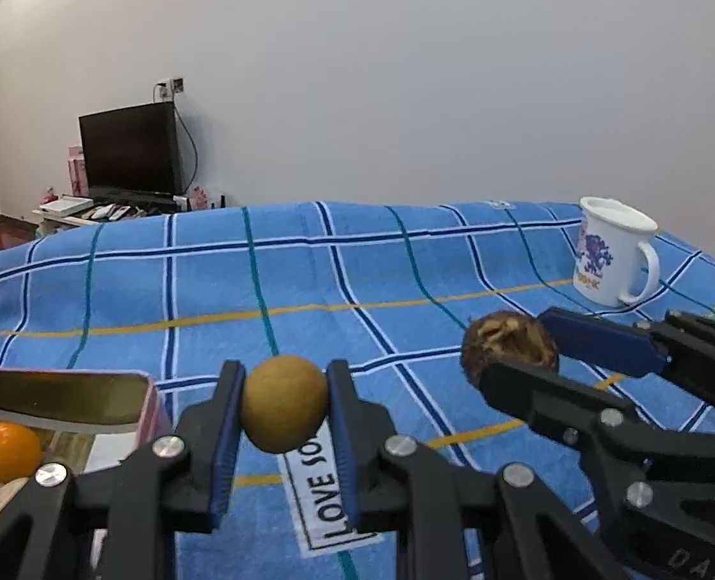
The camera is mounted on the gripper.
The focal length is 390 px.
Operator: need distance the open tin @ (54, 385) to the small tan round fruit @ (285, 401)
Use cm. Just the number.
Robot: 16.6
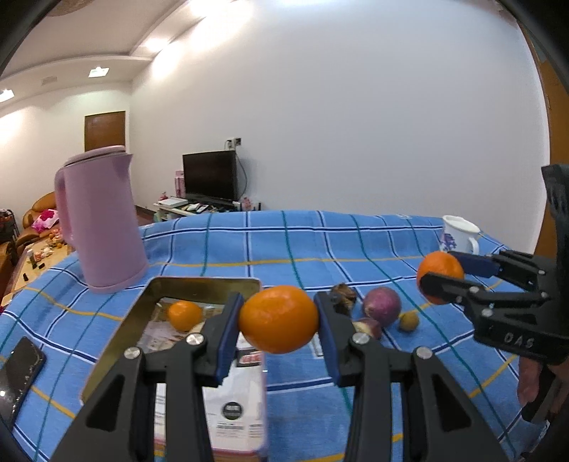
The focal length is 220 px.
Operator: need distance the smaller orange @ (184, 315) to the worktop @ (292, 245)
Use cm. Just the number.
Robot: 25.0
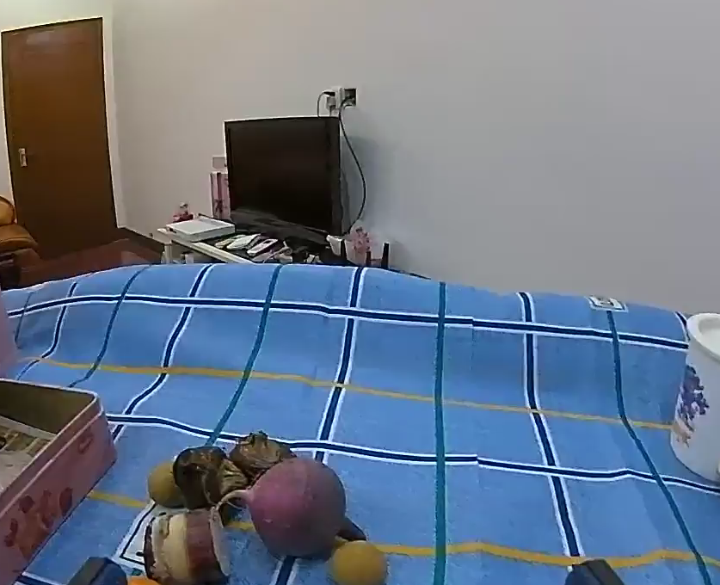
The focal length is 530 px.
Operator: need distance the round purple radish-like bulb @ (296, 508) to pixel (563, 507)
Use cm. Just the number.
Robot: 16.1
